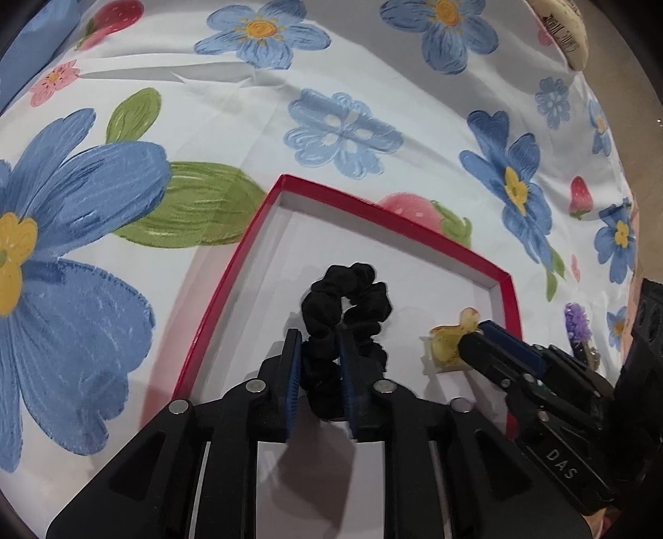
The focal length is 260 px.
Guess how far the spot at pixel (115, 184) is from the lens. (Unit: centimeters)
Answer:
I'd say 12.0 centimeters.
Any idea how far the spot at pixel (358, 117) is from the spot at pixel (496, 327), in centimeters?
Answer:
About 21.9 centimeters.
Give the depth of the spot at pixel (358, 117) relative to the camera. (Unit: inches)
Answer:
Somewhere near 8.5 inches.
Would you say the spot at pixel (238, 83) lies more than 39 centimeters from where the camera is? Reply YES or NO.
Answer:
NO.
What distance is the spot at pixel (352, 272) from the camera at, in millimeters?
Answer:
Depth: 145 millimeters.
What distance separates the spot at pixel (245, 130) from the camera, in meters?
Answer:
About 0.180 meters.
